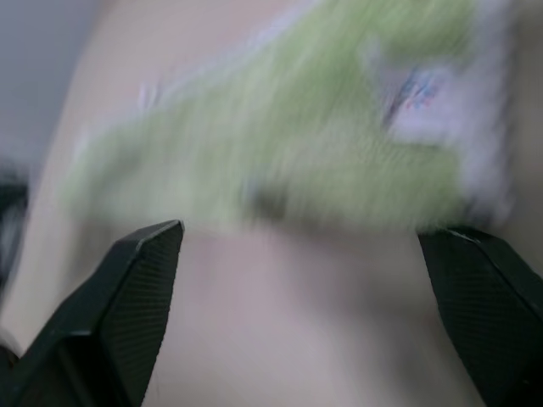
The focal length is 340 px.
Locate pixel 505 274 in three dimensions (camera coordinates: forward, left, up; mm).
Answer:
(63, -45, -13)

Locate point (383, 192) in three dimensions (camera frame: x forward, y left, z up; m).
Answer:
(0.088, -0.031, 0.003)

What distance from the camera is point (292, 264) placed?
11.9cm

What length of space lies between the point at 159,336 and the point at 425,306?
0.216ft

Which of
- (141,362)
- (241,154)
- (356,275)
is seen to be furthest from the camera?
(241,154)

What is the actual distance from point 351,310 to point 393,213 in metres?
0.032

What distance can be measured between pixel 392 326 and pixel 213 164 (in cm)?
11.2

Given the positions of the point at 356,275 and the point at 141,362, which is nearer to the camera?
the point at 141,362

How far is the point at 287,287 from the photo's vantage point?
0.118 meters

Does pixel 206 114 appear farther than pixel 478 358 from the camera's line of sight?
Yes

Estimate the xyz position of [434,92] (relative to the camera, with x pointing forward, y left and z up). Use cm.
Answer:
(8.5, -4.3, 2.8)

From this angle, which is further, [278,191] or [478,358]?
[278,191]

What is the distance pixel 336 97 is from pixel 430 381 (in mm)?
83

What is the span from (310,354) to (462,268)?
55 millimetres

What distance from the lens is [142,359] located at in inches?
2.70

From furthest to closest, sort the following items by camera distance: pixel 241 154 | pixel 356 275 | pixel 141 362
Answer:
1. pixel 241 154
2. pixel 356 275
3. pixel 141 362

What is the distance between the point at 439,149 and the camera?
0.080m

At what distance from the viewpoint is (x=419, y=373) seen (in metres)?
0.080

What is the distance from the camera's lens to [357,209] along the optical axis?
0.309ft

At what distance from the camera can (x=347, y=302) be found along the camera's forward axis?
0.326ft

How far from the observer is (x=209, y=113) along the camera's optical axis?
0.185 m

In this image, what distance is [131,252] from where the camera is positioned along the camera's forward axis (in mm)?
70

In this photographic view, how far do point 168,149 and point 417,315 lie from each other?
18.0 cm
